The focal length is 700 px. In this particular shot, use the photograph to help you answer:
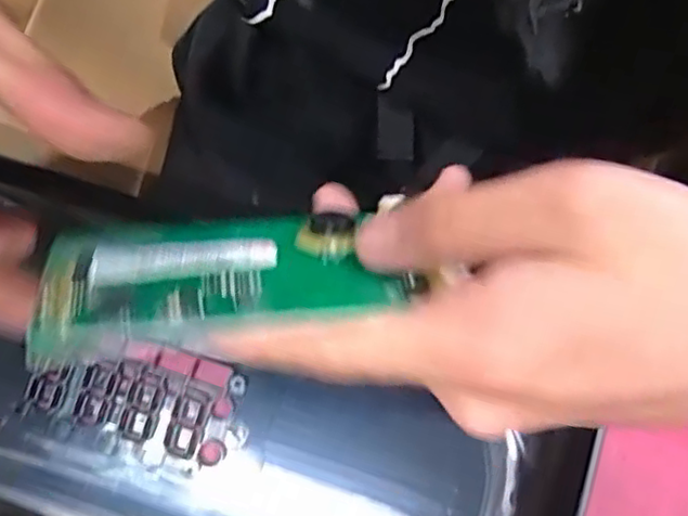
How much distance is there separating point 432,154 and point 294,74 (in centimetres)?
11.2

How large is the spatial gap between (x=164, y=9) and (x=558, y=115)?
402mm

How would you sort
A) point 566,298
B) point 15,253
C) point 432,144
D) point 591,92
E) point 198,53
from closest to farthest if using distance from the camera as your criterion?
point 566,298 → point 15,253 → point 591,92 → point 432,144 → point 198,53

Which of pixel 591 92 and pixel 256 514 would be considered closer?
pixel 256 514

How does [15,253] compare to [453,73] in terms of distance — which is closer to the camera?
[15,253]

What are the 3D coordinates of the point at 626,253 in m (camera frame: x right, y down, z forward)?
(0.065, -0.001, 0.160)

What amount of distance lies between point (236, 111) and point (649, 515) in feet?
1.17

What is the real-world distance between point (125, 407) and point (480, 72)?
0.873ft

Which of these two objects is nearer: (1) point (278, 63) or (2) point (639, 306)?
(2) point (639, 306)

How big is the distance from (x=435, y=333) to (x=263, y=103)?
1.176 ft

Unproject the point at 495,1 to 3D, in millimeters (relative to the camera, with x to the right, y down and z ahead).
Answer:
(78, -132, 361)

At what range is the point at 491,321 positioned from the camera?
158 millimetres

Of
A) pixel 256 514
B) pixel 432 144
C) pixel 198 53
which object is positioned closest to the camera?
pixel 256 514

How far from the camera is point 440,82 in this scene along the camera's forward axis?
42.3 centimetres

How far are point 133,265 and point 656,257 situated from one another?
0.13 meters

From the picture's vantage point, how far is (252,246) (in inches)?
8.00

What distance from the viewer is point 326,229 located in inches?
8.24

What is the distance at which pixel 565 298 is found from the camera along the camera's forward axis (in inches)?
6.19

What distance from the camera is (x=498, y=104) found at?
1.374ft

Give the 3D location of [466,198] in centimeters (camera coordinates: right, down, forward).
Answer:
(3.0, -1.5, 17.4)

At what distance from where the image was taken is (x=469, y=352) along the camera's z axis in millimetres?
158

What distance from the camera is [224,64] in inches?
19.51

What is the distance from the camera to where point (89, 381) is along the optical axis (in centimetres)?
28.2
